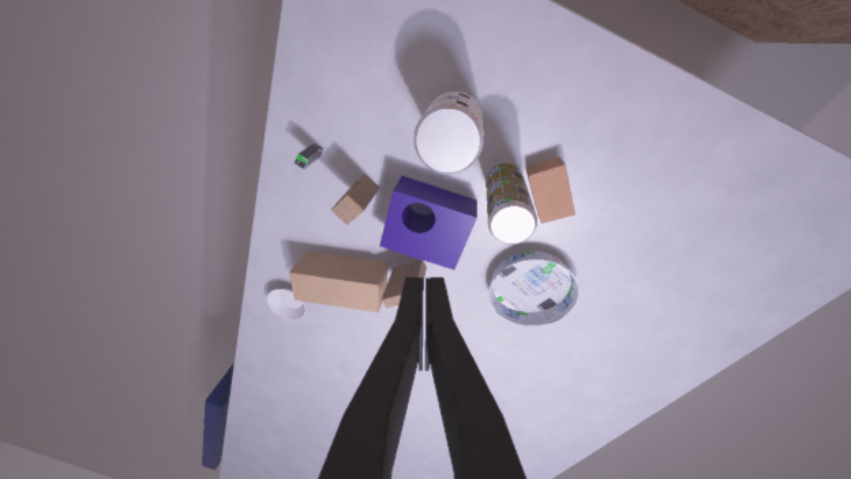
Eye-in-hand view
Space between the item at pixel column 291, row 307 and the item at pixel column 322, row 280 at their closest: 3.6 cm
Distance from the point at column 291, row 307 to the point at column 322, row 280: 18.5 cm
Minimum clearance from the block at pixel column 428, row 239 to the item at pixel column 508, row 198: 2.2 cm
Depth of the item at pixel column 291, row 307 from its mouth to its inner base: 1.7 cm
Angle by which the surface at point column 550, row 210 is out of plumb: 90 deg
